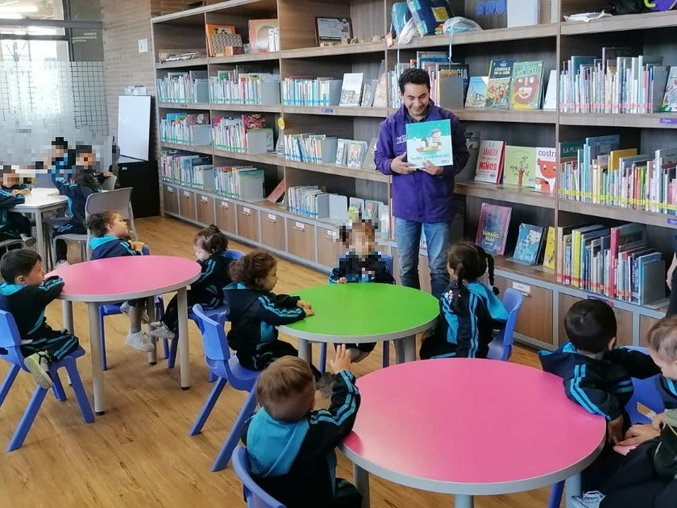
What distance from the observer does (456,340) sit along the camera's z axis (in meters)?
2.94

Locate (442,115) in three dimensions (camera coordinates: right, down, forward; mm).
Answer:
(585, -779, 4148)

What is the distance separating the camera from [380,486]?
2840 mm

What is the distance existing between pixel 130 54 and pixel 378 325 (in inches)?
296

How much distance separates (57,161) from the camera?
6618 millimetres

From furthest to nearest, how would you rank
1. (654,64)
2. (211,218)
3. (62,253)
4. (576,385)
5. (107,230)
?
(211,218), (62,253), (107,230), (654,64), (576,385)

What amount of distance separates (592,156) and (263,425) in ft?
8.68

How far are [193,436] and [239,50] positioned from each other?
479 cm

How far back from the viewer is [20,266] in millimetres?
3354

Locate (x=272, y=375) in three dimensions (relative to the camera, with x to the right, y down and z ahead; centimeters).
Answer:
(-17, 31, 190)

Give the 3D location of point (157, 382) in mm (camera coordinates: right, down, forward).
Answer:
(-970, 690, 3996)

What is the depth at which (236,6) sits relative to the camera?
7038 mm

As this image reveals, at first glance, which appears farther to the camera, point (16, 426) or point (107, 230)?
point (107, 230)

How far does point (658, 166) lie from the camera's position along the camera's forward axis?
347cm

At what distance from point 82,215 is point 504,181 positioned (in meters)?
3.36

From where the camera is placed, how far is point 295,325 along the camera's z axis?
2794 mm

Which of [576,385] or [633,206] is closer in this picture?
[576,385]

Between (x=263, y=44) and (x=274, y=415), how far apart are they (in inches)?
209

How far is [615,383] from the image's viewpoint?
204 centimetres

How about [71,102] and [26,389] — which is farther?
[71,102]

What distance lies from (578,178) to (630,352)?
1818mm

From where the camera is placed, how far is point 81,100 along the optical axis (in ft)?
31.6

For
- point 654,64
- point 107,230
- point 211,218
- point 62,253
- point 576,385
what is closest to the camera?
point 576,385
